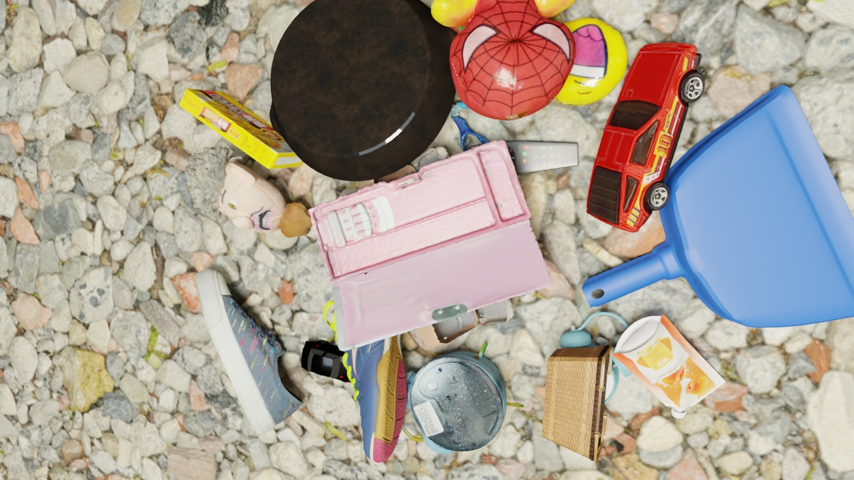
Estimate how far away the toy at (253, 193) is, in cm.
78.5
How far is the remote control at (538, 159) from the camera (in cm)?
70.4
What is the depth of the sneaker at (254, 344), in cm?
83.5
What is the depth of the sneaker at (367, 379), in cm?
73.5
